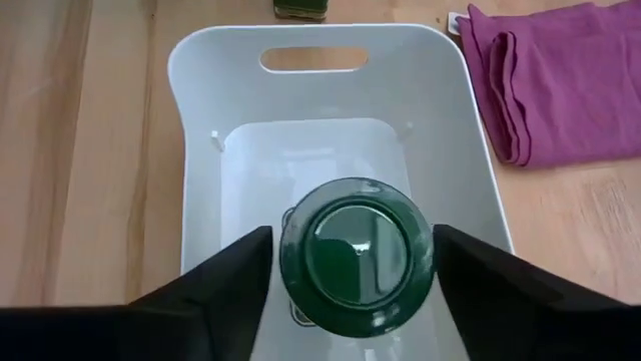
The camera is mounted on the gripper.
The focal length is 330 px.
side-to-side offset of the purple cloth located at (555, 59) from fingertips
right: 16.6 centimeters

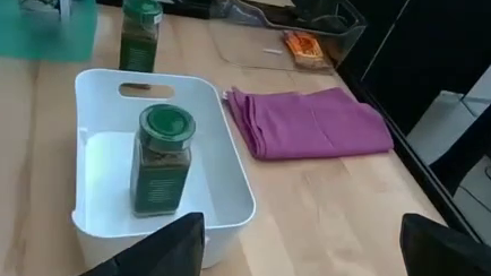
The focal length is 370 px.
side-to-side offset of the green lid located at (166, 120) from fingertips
left: 9.1 centimeters

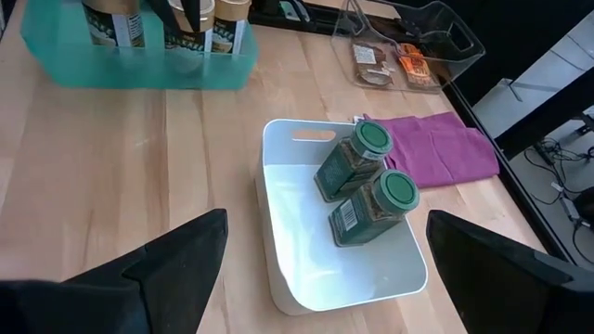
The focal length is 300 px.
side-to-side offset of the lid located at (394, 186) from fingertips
right: 8.0 centimeters

